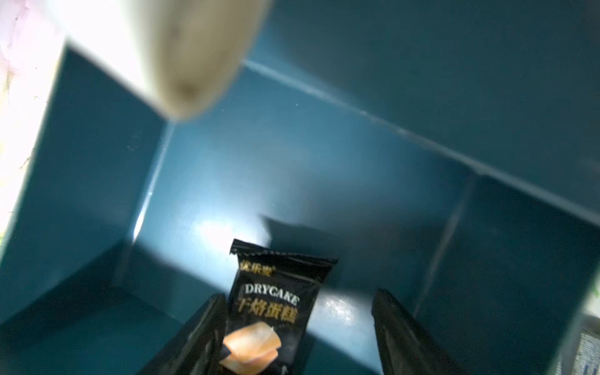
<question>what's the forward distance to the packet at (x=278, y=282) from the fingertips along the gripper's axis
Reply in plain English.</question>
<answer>Around 11 millimeters to go.</answer>
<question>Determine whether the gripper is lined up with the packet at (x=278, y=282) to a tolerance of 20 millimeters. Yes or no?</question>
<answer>Yes</answer>
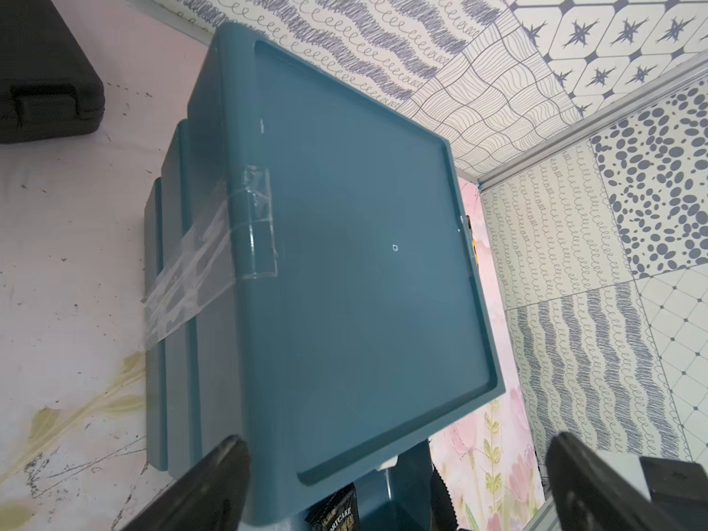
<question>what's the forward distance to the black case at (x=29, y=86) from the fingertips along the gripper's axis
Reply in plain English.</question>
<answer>Around 185 millimeters to go.</answer>
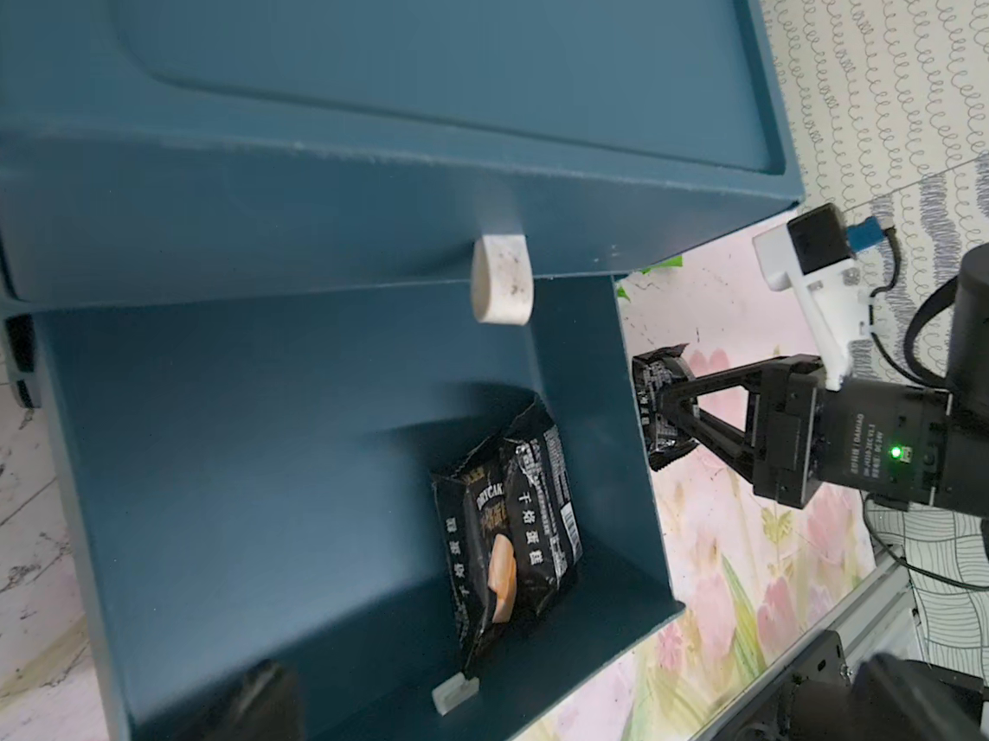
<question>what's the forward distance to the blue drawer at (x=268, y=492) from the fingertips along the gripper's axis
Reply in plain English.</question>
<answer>Around 109 millimeters to go.</answer>
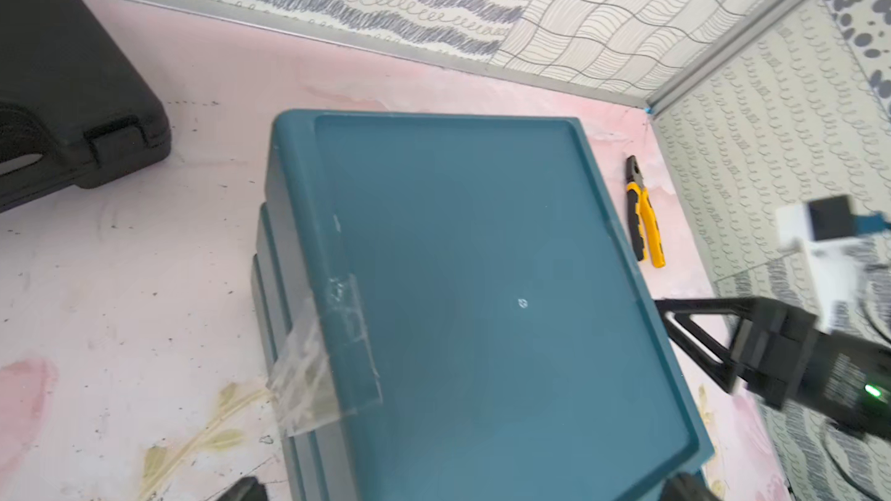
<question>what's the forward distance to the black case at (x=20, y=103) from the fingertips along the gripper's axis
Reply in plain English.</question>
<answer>Around 218 millimeters to go.</answer>
